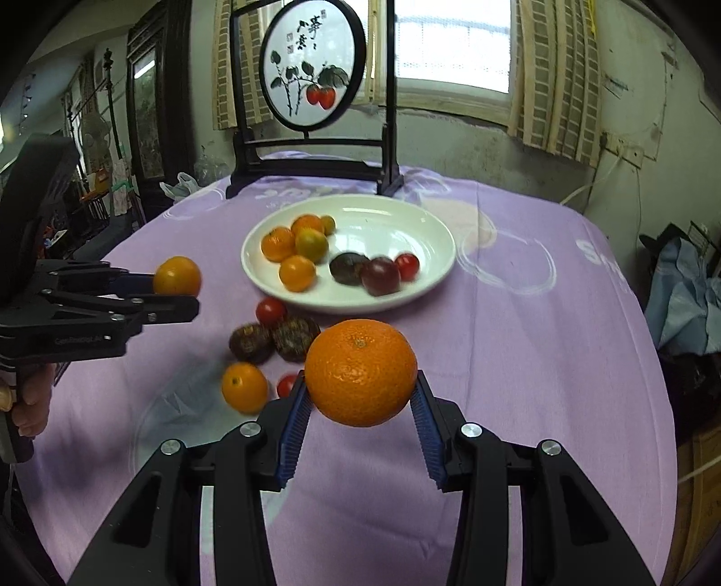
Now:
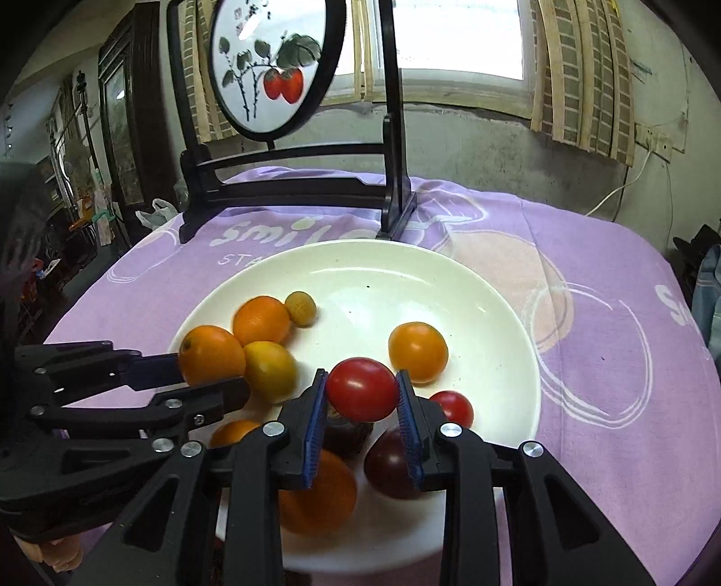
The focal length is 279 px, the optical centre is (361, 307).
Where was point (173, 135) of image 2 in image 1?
[196, 118]
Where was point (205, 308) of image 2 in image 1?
[268, 221]
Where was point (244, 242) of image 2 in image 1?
[283, 197]
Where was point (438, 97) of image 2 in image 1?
[433, 105]
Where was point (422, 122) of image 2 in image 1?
[418, 125]
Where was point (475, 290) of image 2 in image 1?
[427, 220]
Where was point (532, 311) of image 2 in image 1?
[465, 236]
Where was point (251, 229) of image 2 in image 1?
[286, 190]
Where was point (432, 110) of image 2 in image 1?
[427, 115]
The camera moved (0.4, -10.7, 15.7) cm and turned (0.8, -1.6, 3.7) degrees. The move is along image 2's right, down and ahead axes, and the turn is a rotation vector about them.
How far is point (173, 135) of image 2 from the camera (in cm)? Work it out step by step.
Same point in image 1: (196, 118)
Lens distortion: too large to triangulate
Estimated depth ≈ 101.0 cm
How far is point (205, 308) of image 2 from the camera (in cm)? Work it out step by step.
Same point in image 1: (268, 221)
Lens distortion: too large to triangulate
Estimated depth ≈ 20.8 cm
